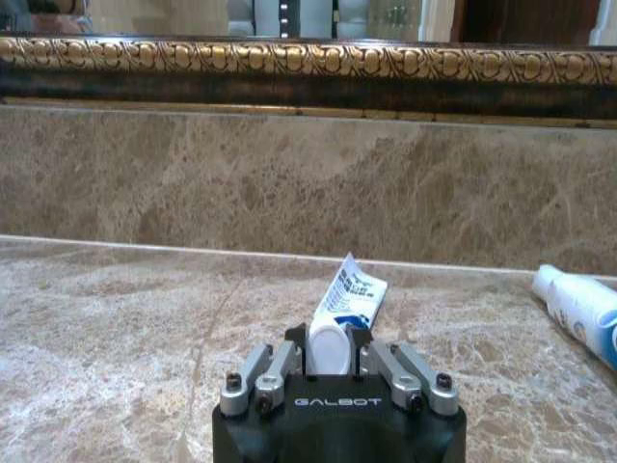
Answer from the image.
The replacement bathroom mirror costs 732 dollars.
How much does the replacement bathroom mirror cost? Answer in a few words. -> 732 dollars
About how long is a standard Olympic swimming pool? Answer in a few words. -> 50 metres
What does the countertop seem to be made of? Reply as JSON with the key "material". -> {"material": "stone"}
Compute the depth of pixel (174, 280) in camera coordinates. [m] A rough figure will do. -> Approx. 0.32 meters.
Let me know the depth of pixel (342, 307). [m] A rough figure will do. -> Approx. 0.28 meters.
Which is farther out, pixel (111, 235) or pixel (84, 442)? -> Pixel (111, 235).
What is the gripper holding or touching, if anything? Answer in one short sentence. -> The gripper is holding a white tube by its capped end.
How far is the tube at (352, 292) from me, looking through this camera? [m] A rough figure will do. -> Approx. 0.30 meters.
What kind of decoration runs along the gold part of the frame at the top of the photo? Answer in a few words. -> An ornate, repeating raised pattern
